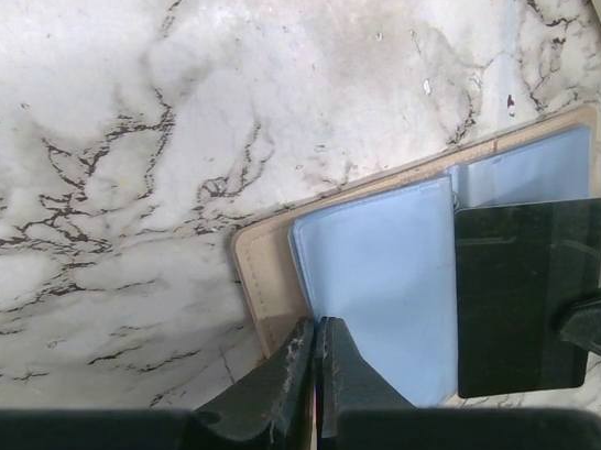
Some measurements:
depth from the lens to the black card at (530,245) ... 17.4 cm.
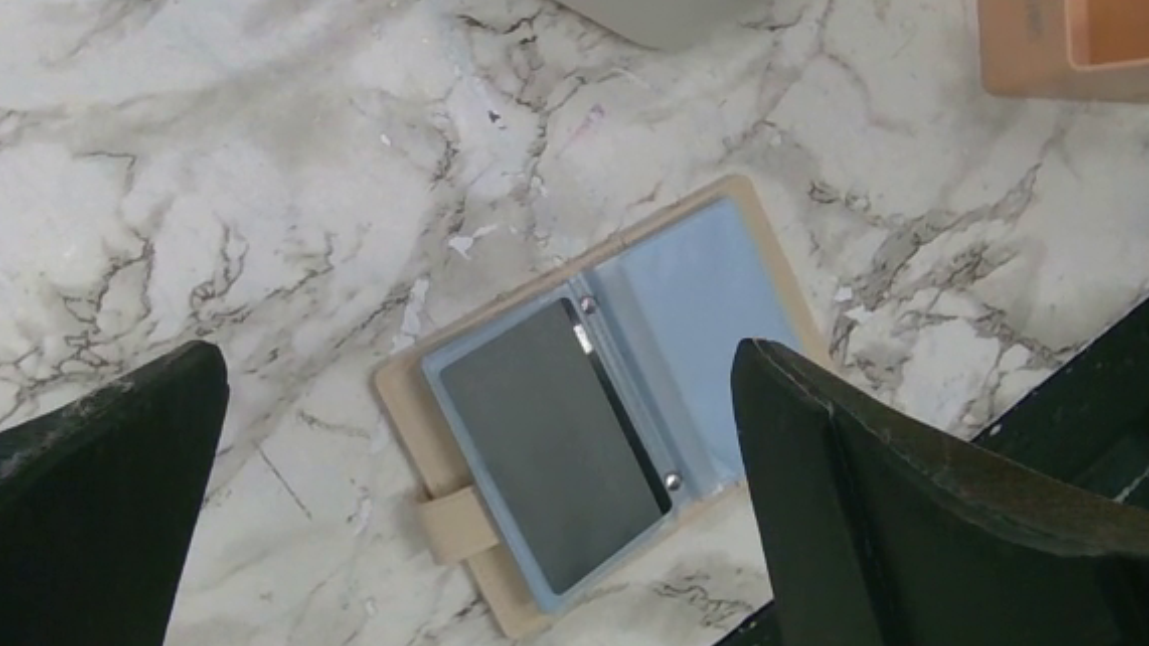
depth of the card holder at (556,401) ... 29.5 cm.
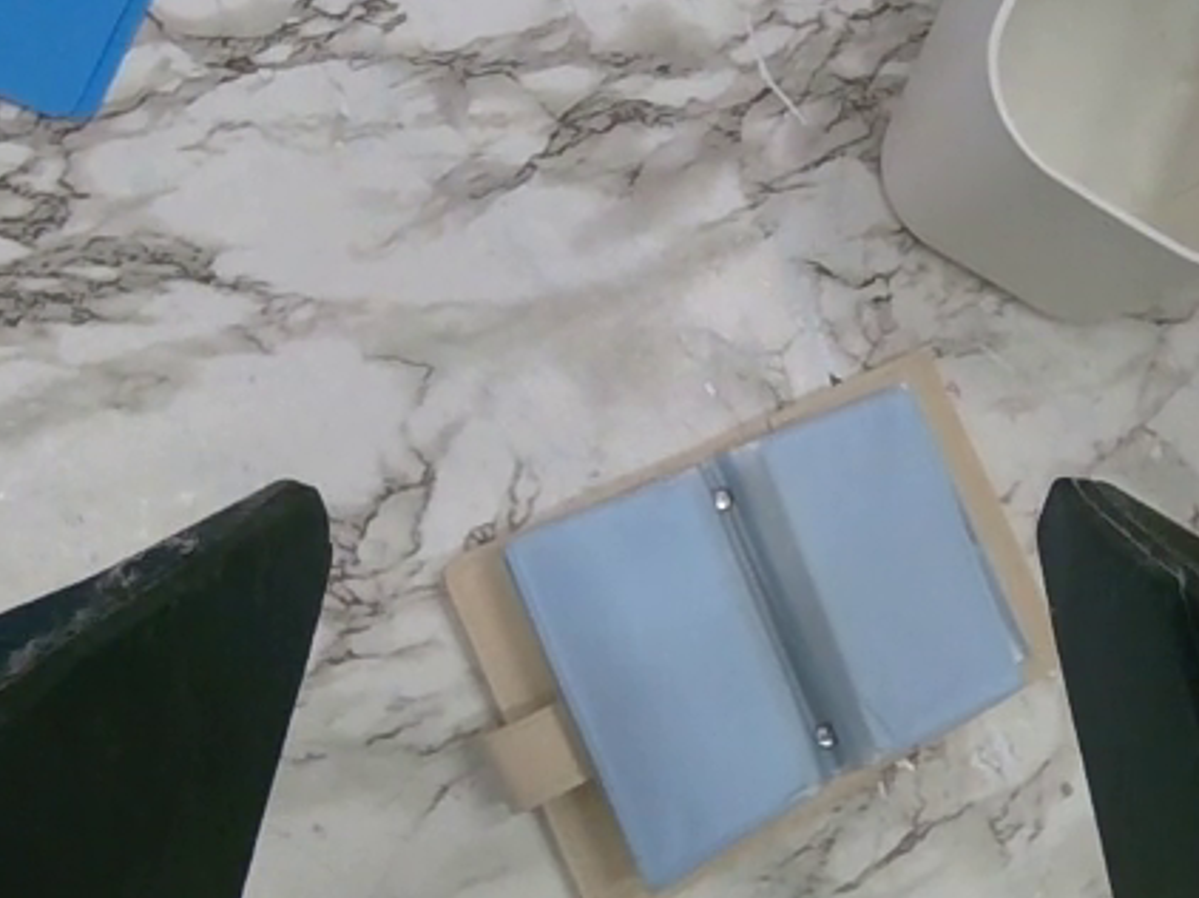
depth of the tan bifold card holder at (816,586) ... 34.1 cm.
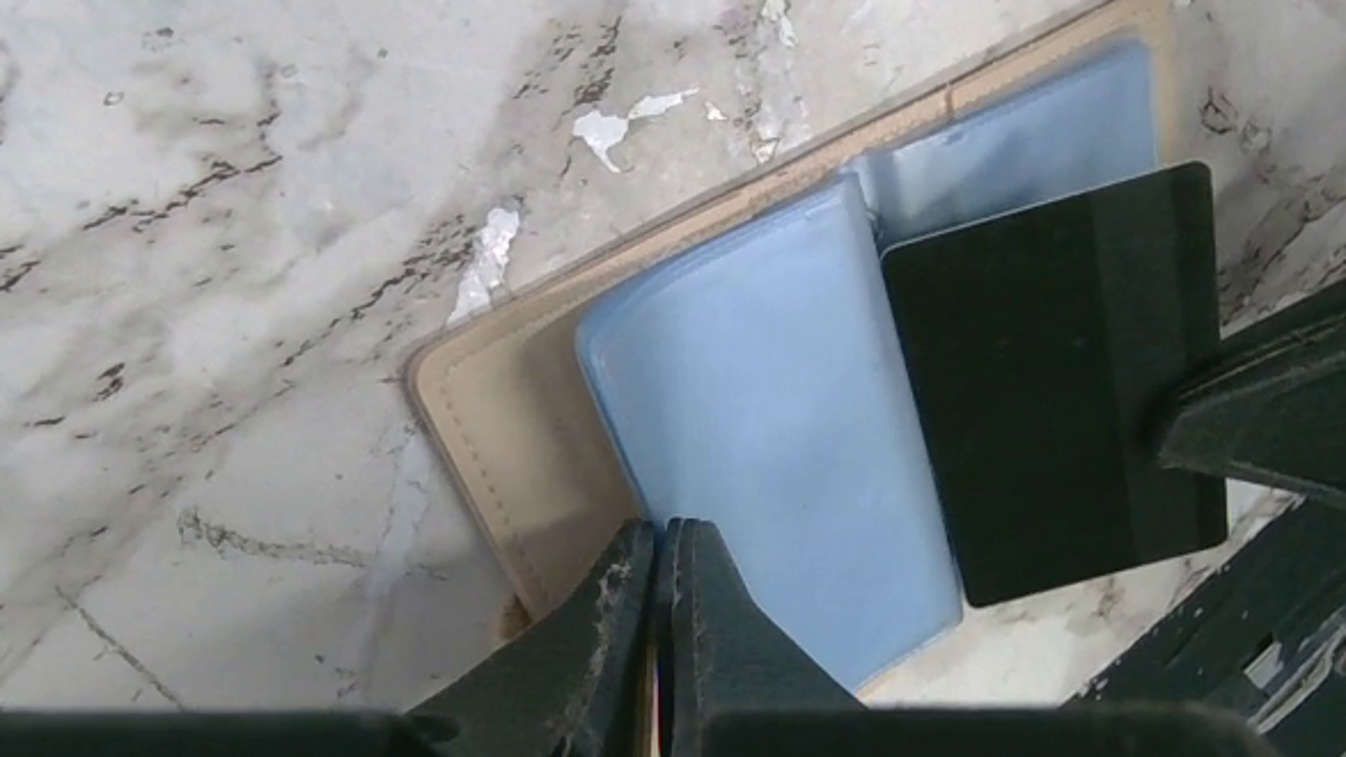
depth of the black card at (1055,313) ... 17.1 cm.
